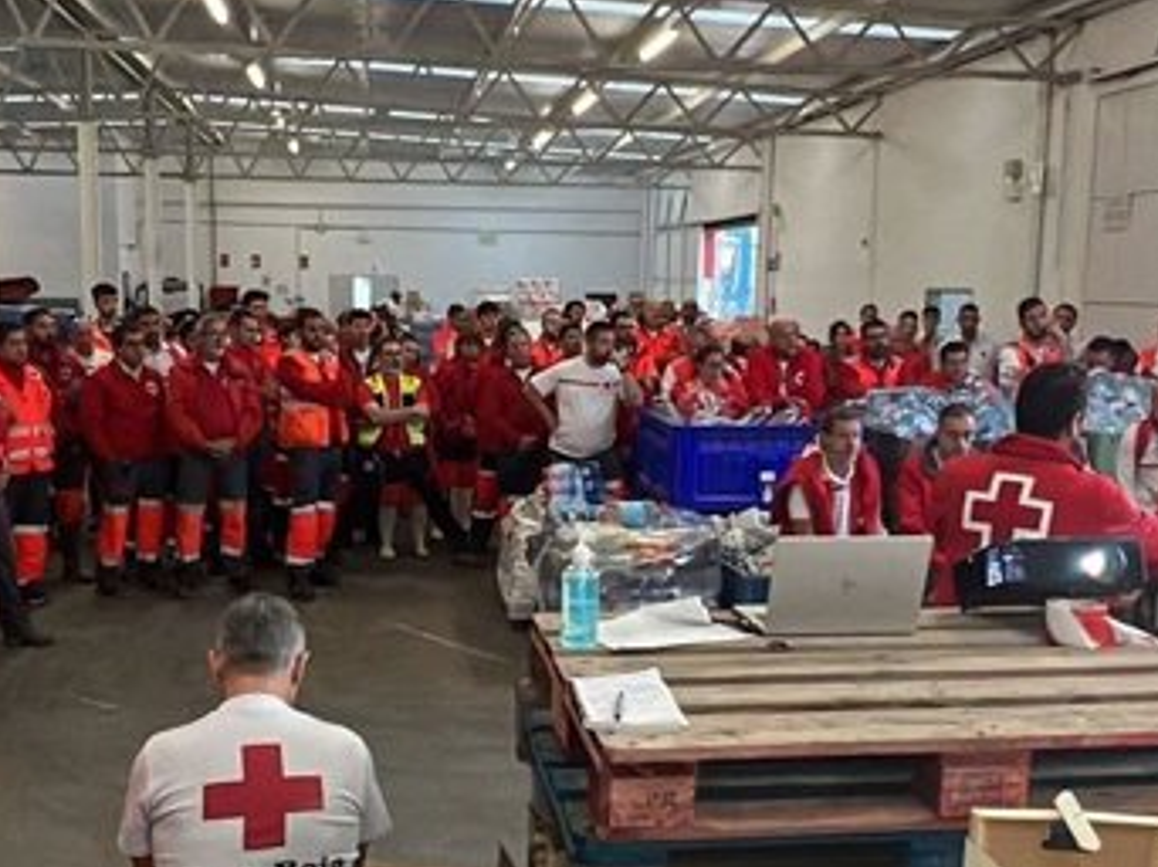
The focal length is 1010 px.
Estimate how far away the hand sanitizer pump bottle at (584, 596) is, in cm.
239.8
